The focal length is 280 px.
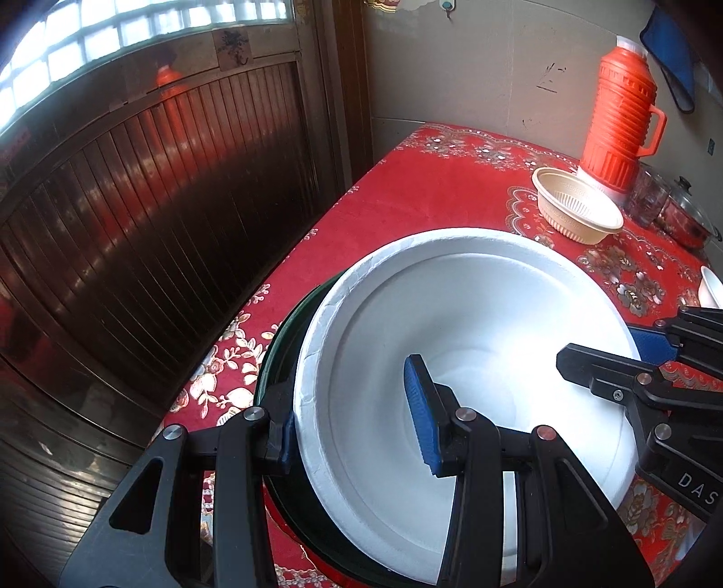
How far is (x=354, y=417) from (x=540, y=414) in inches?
4.14

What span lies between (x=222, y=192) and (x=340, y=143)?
0.386 m

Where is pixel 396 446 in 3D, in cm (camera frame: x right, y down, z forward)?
(1.7, 6.8, 11.3)

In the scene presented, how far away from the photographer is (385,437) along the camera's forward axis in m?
0.112

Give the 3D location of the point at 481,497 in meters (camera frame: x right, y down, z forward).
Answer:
(0.028, 0.045, 0.046)

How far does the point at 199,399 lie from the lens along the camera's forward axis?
18.5 cm

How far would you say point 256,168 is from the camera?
0.463m

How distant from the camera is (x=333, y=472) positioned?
0.072 meters

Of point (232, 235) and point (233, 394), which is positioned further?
point (232, 235)

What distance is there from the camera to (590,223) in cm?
22.3

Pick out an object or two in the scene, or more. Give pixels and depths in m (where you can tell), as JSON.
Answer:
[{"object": "glass", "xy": [646, 203]}, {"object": "orange thermos", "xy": [622, 108]}, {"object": "tan bowl", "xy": [578, 208]}, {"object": "white plate", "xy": [475, 326], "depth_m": 0.145}, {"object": "lidded pot", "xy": [687, 217]}, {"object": "green plate", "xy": [275, 357], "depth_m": 0.114}]

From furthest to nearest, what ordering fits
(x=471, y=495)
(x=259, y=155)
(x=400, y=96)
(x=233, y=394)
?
(x=400, y=96) → (x=259, y=155) → (x=233, y=394) → (x=471, y=495)

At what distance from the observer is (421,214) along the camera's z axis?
0.317 m

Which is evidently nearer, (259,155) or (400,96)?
(259,155)

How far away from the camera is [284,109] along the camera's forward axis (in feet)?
1.515

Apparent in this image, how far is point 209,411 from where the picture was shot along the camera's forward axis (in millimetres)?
178

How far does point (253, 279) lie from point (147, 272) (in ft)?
0.807

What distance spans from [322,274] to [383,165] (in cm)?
25.4
